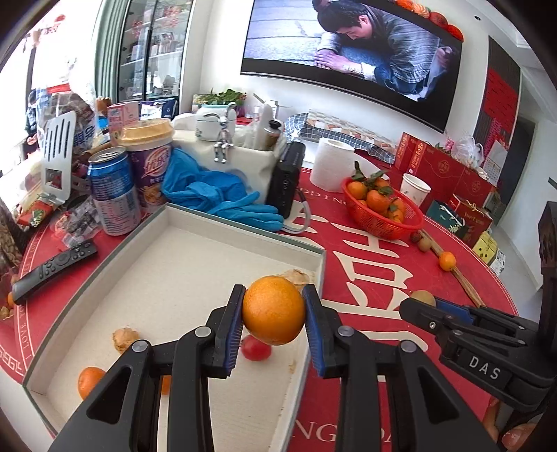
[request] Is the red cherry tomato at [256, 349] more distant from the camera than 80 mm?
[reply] yes
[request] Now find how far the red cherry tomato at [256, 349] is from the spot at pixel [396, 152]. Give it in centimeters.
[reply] Straight line: 171.0 cm.
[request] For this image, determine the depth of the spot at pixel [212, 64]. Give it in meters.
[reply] That's 1.436 m.
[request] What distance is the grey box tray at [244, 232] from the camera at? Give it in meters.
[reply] Somewhere near 0.244 m.
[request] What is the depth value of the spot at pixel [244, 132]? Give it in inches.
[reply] Approximately 10.4 in.
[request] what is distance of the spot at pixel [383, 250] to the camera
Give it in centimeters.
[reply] Roughly 31.1 cm from the viewpoint.
